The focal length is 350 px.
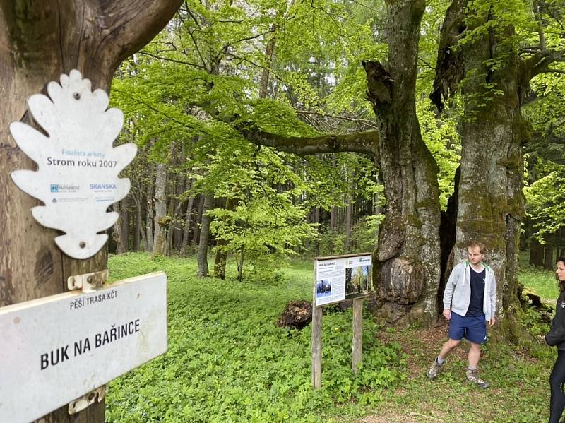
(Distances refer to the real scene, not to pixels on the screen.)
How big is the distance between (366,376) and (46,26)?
4.76 m

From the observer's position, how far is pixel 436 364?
15.4 ft

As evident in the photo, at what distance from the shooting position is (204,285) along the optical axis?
10688 millimetres

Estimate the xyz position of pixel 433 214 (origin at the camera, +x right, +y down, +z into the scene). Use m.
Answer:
(2.69, 0.05, 6.28)

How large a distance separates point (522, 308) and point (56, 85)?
8546 millimetres

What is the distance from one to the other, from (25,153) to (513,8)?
5.22 metres

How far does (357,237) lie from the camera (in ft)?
74.5

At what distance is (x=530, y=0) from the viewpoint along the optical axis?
531 cm

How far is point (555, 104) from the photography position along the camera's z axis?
25.5ft

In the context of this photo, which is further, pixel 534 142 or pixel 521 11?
pixel 534 142

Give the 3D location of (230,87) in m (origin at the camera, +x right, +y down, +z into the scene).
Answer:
(-0.88, -2.10, 6.01)

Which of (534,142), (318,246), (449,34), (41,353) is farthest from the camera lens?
(318,246)

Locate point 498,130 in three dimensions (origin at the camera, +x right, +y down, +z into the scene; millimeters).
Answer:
(3561, -1329, 5828)

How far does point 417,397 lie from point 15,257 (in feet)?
14.7

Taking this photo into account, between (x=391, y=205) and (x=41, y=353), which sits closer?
(x=41, y=353)

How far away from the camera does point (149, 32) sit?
167cm

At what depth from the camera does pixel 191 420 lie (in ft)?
12.9

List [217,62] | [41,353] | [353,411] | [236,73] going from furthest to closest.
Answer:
[236,73] → [217,62] → [353,411] → [41,353]

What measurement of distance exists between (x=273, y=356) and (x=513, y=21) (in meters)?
5.46

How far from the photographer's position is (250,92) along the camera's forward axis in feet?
25.3

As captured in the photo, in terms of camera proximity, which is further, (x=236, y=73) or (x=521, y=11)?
(x=236, y=73)

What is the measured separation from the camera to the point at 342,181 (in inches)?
344

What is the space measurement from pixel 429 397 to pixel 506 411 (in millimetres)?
809
